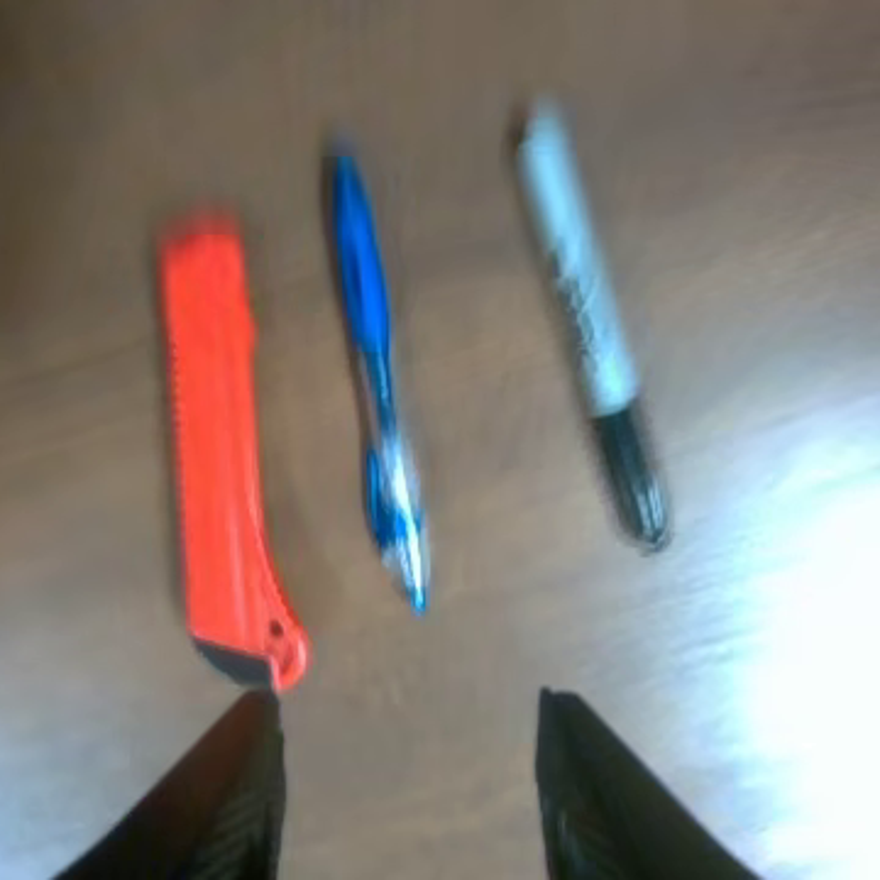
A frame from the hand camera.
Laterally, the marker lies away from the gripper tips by 5 cm to the right.
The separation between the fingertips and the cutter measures 17 cm.
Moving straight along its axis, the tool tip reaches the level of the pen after 16 cm.
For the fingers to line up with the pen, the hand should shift 1 cm to the left.
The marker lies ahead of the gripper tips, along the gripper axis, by 16 cm.
